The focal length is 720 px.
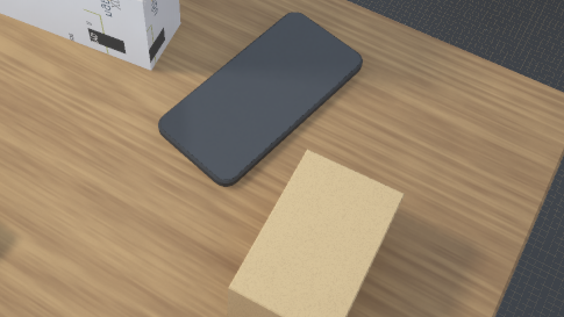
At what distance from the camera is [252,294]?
40.3cm

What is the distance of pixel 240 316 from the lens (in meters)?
0.437

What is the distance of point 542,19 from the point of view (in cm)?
180.4

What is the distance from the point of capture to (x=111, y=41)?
20.83 inches

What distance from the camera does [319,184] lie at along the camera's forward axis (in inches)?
17.36
